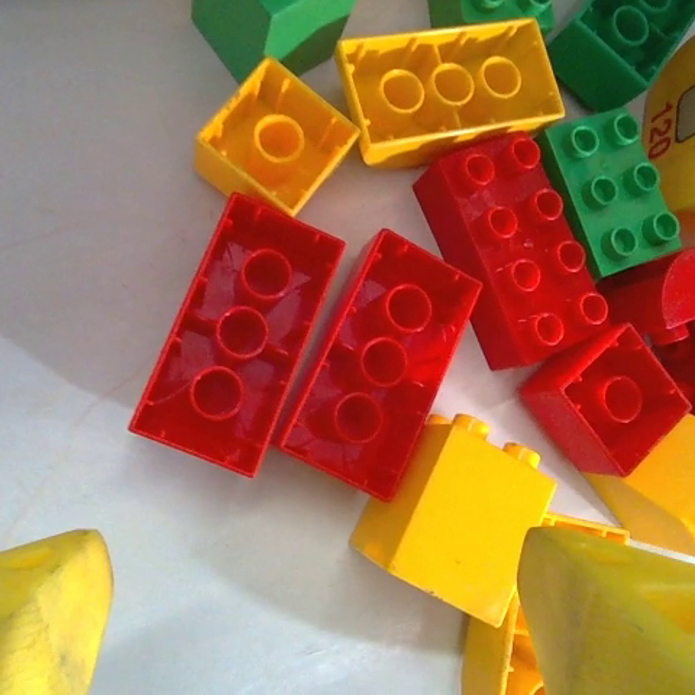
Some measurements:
[request] If the robot kept only the left half of the image, would the red lego at x=215, y=391 still be visible?
[reply] yes
[request] To crop away whatever lies beyond the yellow lego at x=446, y=536, on the side opposite the red lego at x=215, y=391, which edge of the image would you trim, left or right?
[reply] right
[request] Supposing the image were spun a quarter turn four times, would the yellow lego at x=446, y=536 lie to the right or left of the yellow cube at x=277, y=141?
[reply] right
